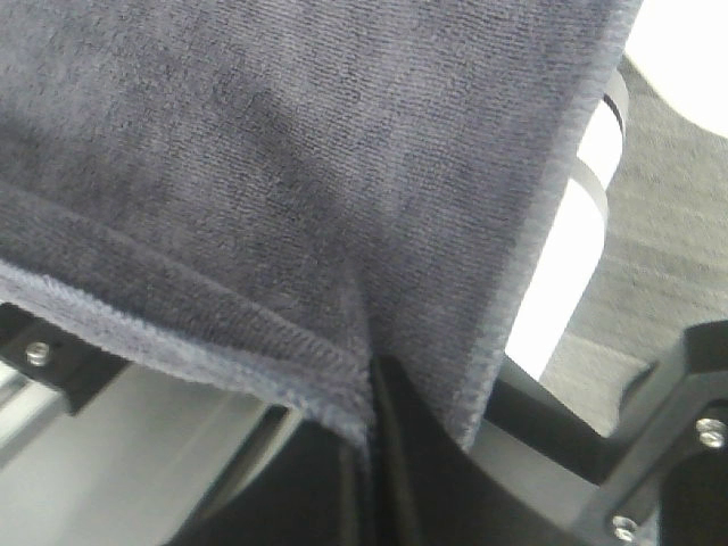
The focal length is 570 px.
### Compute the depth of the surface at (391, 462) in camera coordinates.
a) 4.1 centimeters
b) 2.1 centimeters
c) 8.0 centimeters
c) 8.0 centimeters

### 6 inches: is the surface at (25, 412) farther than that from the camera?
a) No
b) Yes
b) Yes

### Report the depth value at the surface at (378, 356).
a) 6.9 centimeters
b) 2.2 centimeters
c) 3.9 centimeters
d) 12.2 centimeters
d) 12.2 centimeters

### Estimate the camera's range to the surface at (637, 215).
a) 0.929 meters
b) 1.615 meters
a) 0.929 meters

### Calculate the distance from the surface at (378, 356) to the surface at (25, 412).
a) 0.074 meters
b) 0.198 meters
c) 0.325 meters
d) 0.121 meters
b) 0.198 meters

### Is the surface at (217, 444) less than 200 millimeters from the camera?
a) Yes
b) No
b) No

